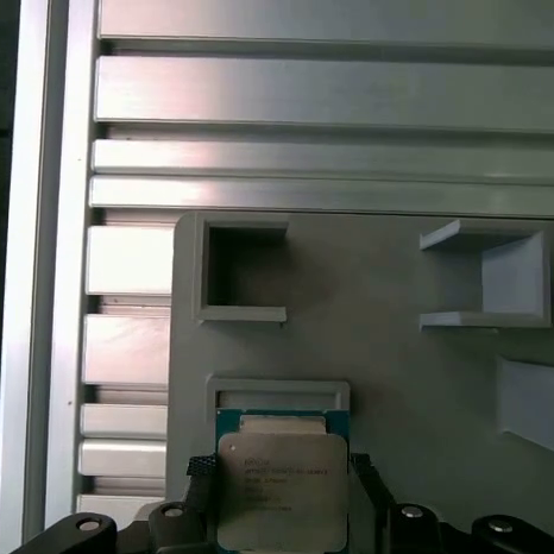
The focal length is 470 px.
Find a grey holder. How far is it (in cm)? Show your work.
Location: (512, 272)
Edges: (485, 221), (485, 326)
Apparent span = 326 - 221 = 105 px
Actual span ~ 3.7 cm
Depth = focal length * actual span / apparent span = 470 * 3.7 / 105 = 16.6 cm
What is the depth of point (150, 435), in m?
0.208
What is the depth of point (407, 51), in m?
0.219
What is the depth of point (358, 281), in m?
0.205
